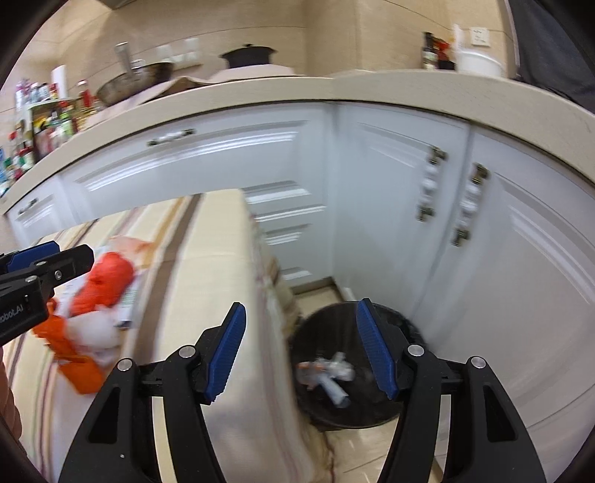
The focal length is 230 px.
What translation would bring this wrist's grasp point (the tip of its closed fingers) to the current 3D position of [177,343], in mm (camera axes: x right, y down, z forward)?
(-103, 41, 28)

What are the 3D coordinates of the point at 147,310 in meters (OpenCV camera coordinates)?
(-0.151, 0.060, 0.183)

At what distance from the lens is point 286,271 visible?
80.7 centimetres

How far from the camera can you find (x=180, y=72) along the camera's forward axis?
68.5 centimetres

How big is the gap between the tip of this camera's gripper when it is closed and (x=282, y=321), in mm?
261

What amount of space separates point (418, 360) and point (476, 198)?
9.85 inches

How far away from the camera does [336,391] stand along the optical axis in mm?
381

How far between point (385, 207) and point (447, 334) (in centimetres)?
28.1

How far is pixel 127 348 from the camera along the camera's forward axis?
14.6 centimetres

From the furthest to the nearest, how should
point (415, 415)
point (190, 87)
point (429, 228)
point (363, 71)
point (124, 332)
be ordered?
point (363, 71), point (190, 87), point (429, 228), point (124, 332), point (415, 415)

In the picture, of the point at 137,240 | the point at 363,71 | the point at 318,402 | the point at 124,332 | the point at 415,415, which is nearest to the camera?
the point at 415,415

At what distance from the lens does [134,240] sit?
238 millimetres

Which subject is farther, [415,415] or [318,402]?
[318,402]

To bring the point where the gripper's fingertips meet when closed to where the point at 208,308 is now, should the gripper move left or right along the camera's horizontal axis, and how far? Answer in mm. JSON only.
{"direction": "left", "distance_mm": 84}

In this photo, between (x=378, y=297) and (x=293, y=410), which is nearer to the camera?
(x=293, y=410)

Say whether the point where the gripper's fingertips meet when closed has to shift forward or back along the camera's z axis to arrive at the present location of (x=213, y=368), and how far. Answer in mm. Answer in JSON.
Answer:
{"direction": "back", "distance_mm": 62}

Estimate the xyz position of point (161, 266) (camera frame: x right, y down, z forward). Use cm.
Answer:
(-16.7, 2.0, 23.7)

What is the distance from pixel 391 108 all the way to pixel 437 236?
0.243m

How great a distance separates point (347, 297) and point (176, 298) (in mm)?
661

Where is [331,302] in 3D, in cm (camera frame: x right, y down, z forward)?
(12.3, 21.2, 89.6)

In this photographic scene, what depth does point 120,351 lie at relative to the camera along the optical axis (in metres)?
0.142

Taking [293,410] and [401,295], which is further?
[401,295]

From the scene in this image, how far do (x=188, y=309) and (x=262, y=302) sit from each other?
0.086m

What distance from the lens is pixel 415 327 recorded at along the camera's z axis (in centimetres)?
40.2

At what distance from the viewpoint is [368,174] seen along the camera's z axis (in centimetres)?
48.1

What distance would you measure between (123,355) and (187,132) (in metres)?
0.472

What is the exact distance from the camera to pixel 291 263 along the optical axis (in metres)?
0.792
